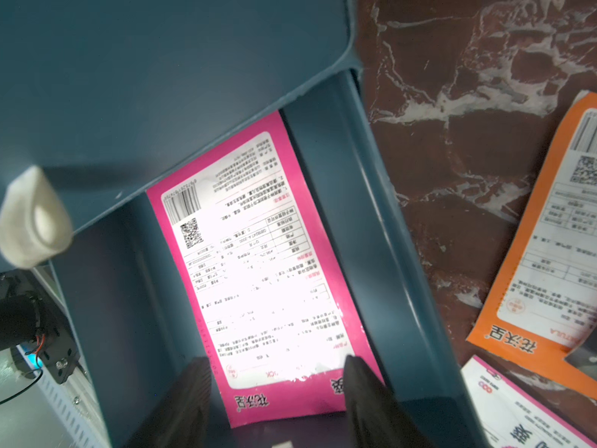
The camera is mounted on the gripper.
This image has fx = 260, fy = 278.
Does the bottom drawer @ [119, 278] lie on the left-hand or right-hand side of the gripper?
Answer: Left, that's it.
In this picture, how far from the camera is the bottom drawer?
Answer: Close to 17.3 cm.
